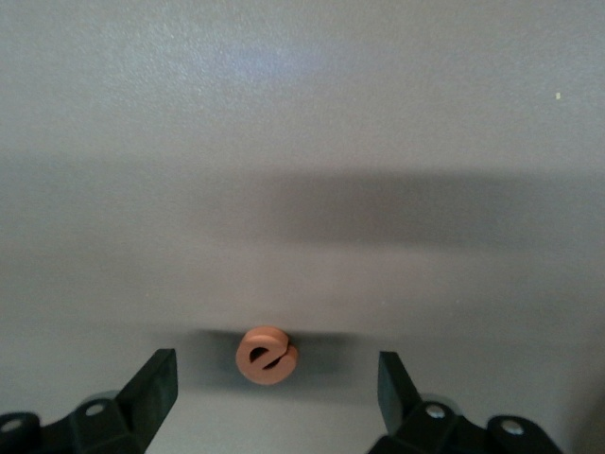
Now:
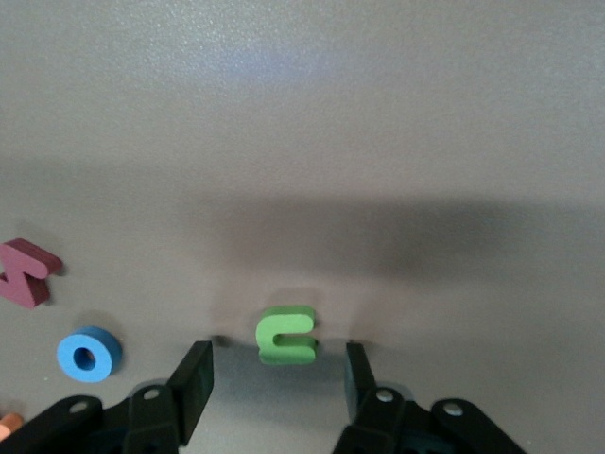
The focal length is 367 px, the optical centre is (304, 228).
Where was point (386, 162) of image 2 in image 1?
[245, 404]
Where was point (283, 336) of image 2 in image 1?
out of view
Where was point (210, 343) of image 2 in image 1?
on the gripper
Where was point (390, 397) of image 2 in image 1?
on the gripper
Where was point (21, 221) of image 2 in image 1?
out of view
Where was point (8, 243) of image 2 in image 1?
out of view
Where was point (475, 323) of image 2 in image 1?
out of view
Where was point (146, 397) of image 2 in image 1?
on the gripper
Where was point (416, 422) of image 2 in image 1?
on the gripper
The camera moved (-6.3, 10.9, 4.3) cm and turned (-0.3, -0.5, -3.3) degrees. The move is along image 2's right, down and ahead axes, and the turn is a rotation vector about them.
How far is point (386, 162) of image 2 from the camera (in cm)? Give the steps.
Same point in image 1: (245, 404)
Lens distortion: small
Without the rotation = (245, 404) rotated by (0.3, 0.5, 3.3) degrees = (238, 398)
Shift in y = 398 - 162 = 236 px
Pixels from centre = 398 - 228 = 170 px
Depth = (focal length × move down - pixels from centre × move ahead) / shift = (367 × 10.9 - 170 × 4.3) / 236 = (4000.3 - 731) / 236 = 3269.3 / 236 = 13.9 cm
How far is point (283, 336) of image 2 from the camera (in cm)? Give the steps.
Same point in image 1: out of view, so can't triangulate
Depth ≈ 15.7 cm
